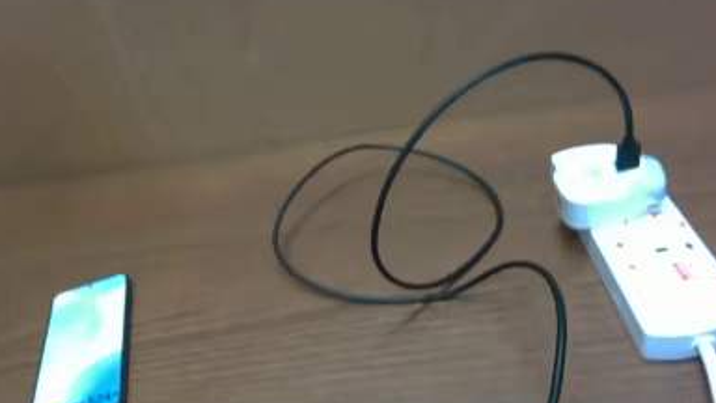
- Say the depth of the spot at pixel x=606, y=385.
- Around 14.7in.
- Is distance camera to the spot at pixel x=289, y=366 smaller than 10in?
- No.
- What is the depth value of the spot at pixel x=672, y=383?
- Around 14.5in.
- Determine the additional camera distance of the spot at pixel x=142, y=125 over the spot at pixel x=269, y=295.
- Around 8.0in.
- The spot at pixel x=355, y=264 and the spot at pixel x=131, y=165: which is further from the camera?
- The spot at pixel x=131, y=165.
